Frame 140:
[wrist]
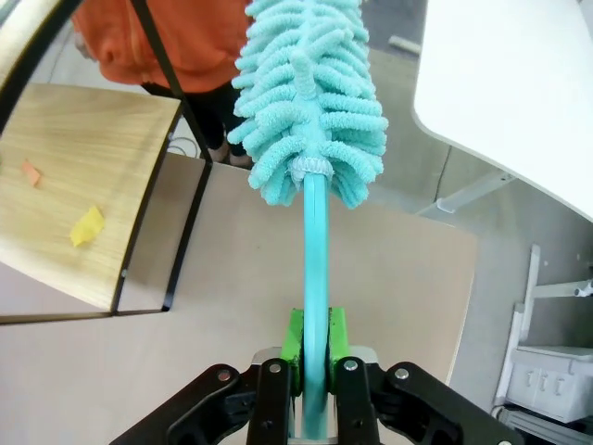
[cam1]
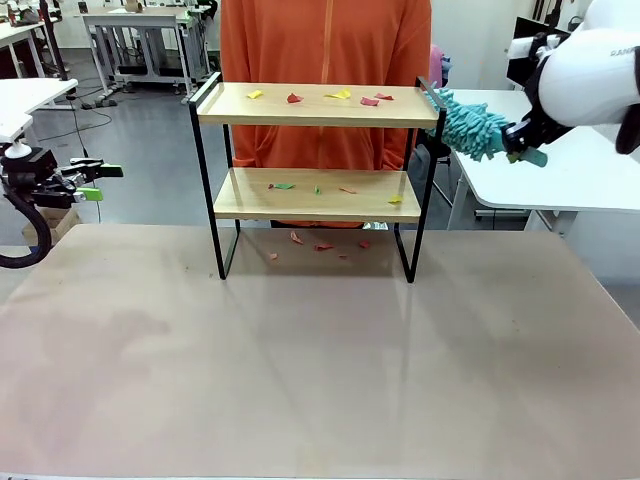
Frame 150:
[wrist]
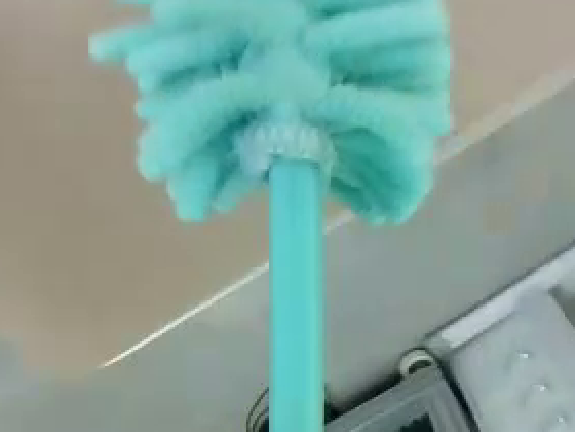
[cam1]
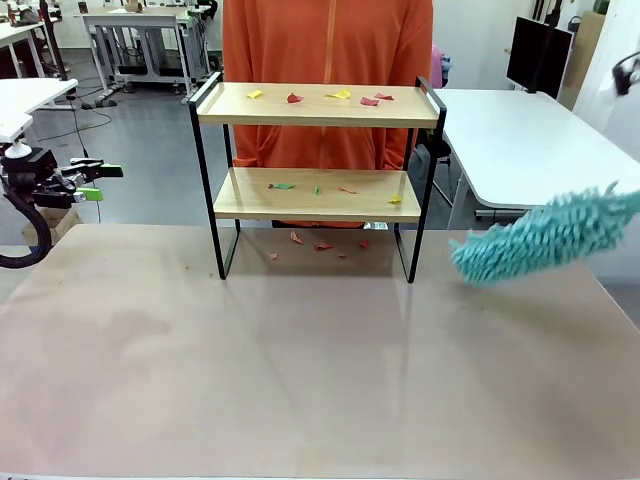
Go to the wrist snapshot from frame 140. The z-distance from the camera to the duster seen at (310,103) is 12.6 cm.
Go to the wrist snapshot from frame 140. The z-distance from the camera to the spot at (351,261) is 42.8 cm.
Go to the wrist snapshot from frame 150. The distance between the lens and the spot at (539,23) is 42.3 cm.
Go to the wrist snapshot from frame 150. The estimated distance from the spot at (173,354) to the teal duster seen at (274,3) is 142.2 cm.
